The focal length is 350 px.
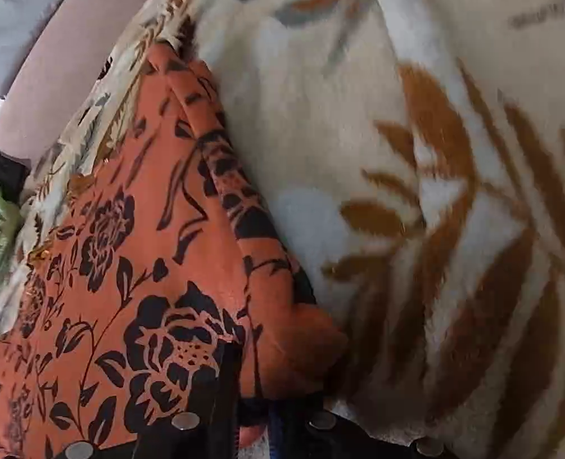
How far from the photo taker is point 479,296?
0.304 ft

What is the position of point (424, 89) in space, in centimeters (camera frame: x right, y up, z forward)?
(5.8, 5.7, 12.4)

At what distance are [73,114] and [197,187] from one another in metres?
0.593

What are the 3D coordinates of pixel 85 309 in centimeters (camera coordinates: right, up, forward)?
(-12.0, -4.7, 18.3)

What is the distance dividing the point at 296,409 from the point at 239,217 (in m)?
0.074

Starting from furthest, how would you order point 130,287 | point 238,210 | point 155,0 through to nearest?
1. point 155,0
2. point 130,287
3. point 238,210

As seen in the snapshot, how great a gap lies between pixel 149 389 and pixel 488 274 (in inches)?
5.25

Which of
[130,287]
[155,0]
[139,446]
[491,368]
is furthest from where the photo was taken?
[155,0]

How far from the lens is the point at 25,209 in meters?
0.613

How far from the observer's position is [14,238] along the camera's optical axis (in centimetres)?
58.1

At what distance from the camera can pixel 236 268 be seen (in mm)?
121

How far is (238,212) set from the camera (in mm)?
133

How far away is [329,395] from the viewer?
0.116m

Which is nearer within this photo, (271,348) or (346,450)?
(346,450)

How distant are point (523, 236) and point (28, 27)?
0.881 m

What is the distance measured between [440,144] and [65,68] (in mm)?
693

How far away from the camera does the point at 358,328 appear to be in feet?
0.390

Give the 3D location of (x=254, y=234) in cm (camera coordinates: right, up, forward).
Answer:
(-1.0, -0.2, 12.3)

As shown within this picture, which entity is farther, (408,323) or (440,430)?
(408,323)

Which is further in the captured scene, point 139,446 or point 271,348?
point 271,348

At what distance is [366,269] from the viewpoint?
0.409 feet

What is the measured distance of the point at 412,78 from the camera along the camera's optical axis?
0.422ft

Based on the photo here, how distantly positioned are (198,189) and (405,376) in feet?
0.397
